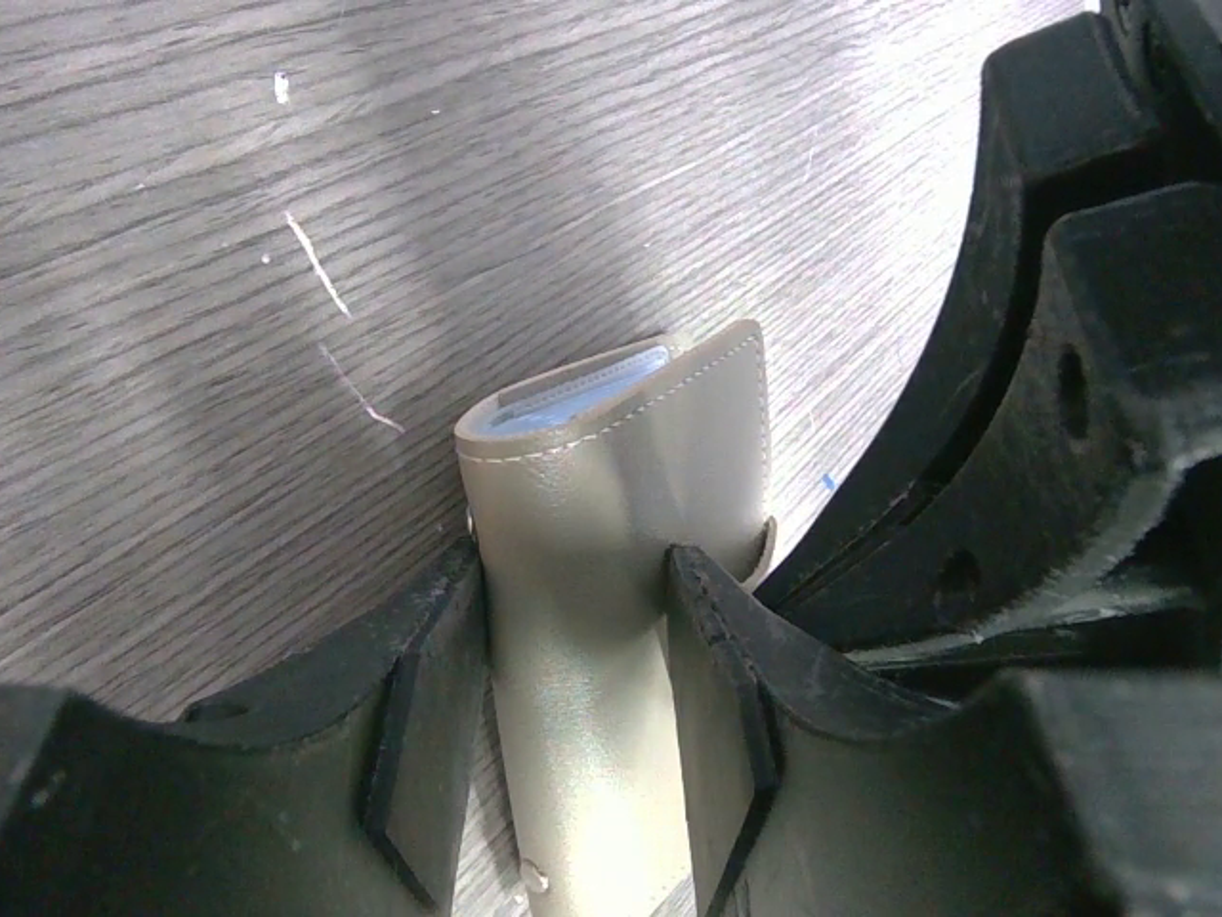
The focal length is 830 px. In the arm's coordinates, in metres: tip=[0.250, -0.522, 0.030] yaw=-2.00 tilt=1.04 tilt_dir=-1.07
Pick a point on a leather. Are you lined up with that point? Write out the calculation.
Leather: at (611, 486)
Where the gripper would land if lowered straight down: (572, 562)
Gap right in the picture ≈ -0.007 m, after correcting for the viewing angle (in raw pixels, the point is right of the landing spot)
Gap up in the picture ≈ 0.015 m
Picture right, in the arm's axes = (cos(yaw), sin(yaw)) = (cos(-2.00), sin(-2.00)) = (-0.416, -0.909)
Picture up, in the arm's axes = (-sin(yaw), cos(yaw)) = (0.909, -0.416)
Move = gap right · picture right + gap up · picture up = -0.007 · (-0.416, -0.909) + 0.015 · (0.909, -0.416) = (0.017, 0.000) m
Goal = tip + move = (0.250, -0.522) + (0.017, 0.000) = (0.267, -0.522) m
Length of the move = √(0.017² + 0.000²) = 0.017 m
Lined up (within 0.02 m)? 0.017 < 0.02, so yes
